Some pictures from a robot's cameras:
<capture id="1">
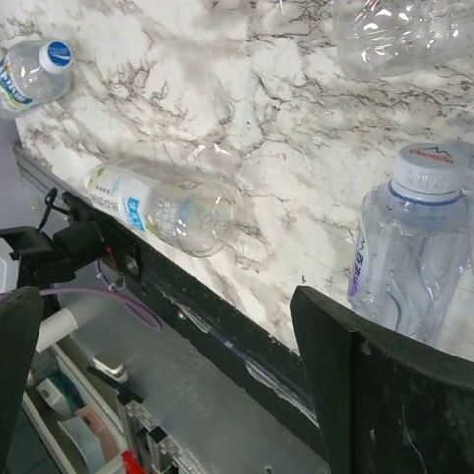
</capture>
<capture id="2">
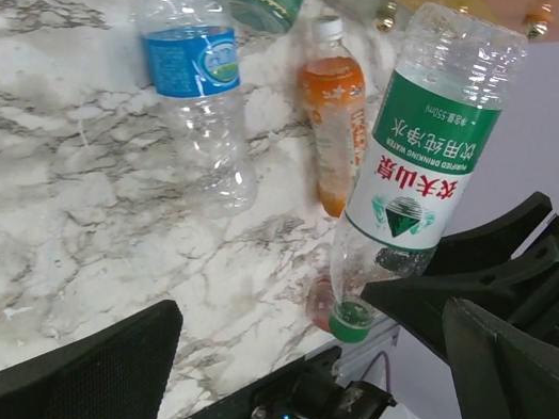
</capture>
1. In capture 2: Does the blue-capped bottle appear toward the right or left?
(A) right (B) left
(B)
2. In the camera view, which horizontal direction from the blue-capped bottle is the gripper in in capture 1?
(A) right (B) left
(A)
